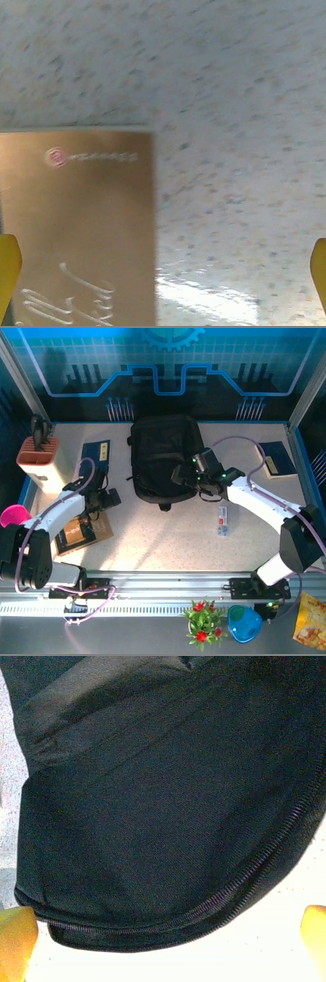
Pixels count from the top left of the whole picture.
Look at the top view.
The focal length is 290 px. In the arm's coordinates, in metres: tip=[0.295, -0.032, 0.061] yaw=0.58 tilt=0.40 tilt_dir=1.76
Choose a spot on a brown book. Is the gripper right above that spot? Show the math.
Brown book: pixel (86, 221)
Spot straight below the gripper: (152, 215)
Gap right in the image ≈ -0.029 m
Gap up in the image ≈ -0.002 m
Image right, in the arm's axes = (cos(yaw), sin(yaw)) = (cos(0.58), sin(0.58)) = (0.836, 0.548)
Image up, in the arm's axes = (-sin(yaw), cos(yaw)) = (-0.548, 0.836)
Move = gap right × image right + gap up × image up = -0.029 × (0.836, 0.548) + (-0.002) × (-0.548, 0.836) = (-0.023, -0.018) m
New position = tip + move = (0.295, -0.032) + (-0.023, -0.018) = (0.272, -0.050) m
Length of the move = √((-0.023)² + (-0.018)²) = 0.029 m
Lined up (within 0.02 m)? 0.029 ≥ 0.02, so no
